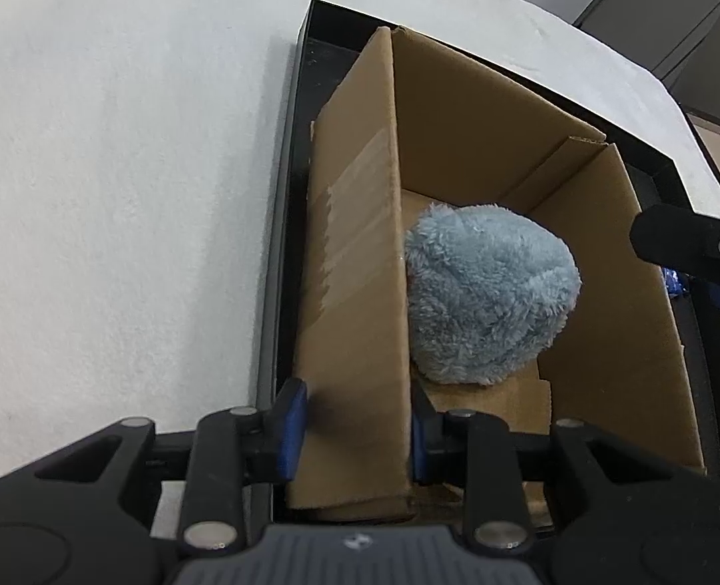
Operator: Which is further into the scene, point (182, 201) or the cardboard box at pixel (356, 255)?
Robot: point (182, 201)
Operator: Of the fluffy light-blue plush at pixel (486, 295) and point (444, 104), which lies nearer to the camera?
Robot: the fluffy light-blue plush at pixel (486, 295)
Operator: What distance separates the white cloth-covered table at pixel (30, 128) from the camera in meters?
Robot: 0.210m
